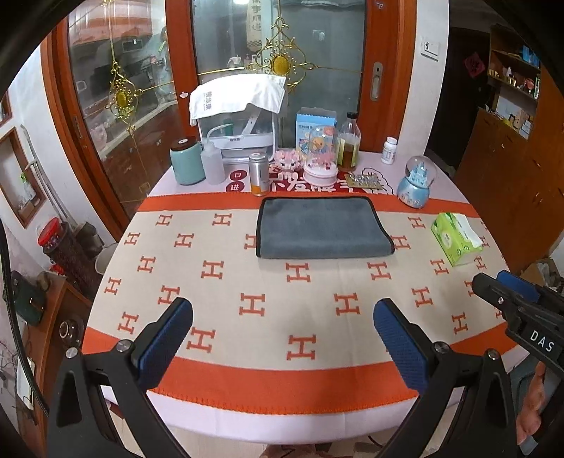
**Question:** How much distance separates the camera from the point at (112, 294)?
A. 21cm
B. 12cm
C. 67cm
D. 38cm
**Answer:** D

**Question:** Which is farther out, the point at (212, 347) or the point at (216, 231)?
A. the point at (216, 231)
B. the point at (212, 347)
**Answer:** A

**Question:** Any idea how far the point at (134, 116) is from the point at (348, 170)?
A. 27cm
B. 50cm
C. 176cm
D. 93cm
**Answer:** D

